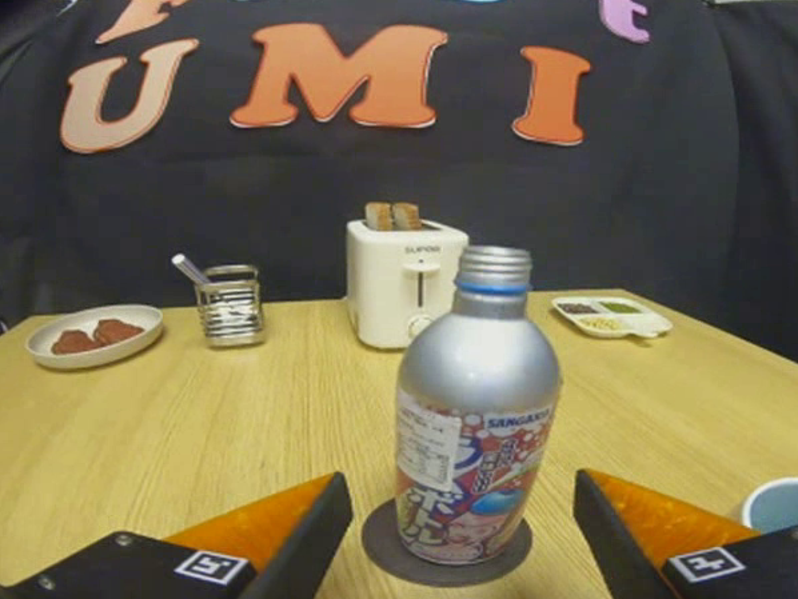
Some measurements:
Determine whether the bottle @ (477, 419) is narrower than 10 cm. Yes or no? Yes.
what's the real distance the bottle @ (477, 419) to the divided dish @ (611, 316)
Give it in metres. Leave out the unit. 0.505
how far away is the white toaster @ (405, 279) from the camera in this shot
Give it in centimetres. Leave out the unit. 46.0
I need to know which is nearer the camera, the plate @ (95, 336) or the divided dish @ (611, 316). plate
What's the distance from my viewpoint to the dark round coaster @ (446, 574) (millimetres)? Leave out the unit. 190
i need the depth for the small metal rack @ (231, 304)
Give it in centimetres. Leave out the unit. 45.3
